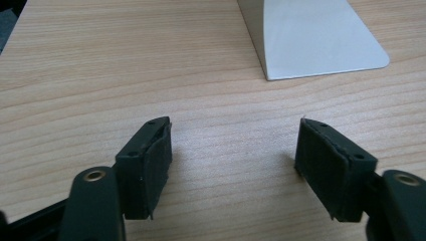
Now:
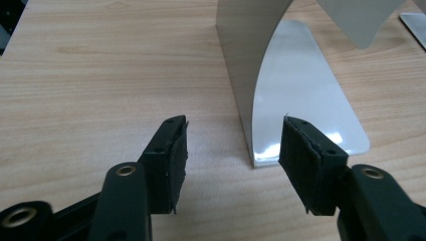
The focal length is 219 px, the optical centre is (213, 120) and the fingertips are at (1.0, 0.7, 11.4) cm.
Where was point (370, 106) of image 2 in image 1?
[389, 29]
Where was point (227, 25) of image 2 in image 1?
out of view
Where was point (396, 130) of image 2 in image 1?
[418, 47]
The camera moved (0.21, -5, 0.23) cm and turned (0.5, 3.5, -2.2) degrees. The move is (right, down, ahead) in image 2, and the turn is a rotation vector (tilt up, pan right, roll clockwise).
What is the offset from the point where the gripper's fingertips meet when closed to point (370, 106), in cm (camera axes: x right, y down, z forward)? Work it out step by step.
Same point in image 1: (389, 29)
Lens distortion: small
Corrected for the turn = (389, 29) rotated by (-0.5, -3.5, 2.2) degrees = (371, 42)
Disparity in y = 42 - 106 = -64 px
Pixels from centre = 42 - 120 = -78 px
Depth = (focal length * move down - pixels from centre * move ahead) / disparity = (219 * (-5) - (-78) * 0.23) / (-64) = (-1095 - (-17.94)) / (-64) = -1077.06 / (-64) = 16.8 cm
Right of the camera ≈ 12.2 cm
Down from the camera ≈ -1.1 cm
From the fingertips = (right, down, depth) - fingertips = (12.2, -1.1, 16.8) - (1.0, 0.7, 11.4) = (11.2, -1.8, 5.4) cm
Would closing now pinch that exact spot? no
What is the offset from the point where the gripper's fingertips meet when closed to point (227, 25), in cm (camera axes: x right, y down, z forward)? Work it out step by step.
Same point in image 1: out of view, so can't triangulate
Estimated depth ≈ 15.8 cm
Right of the camera = (x - centre x) * depth / focal length = (227 - 213) * 15.8 / 219 = 1.0 cm
Down from the camera = (y - centre y) * depth / focal length = (25 - 120) * 15.8 / 219 = -6.9 cm
From the fingertips = (right, down, depth) - fingertips = (1.0, -6.9, 15.8) - (1.0, 0.7, 11.4) = (0.0, -7.6, 4.4) cm
Would closing now pinch that exact spot? no
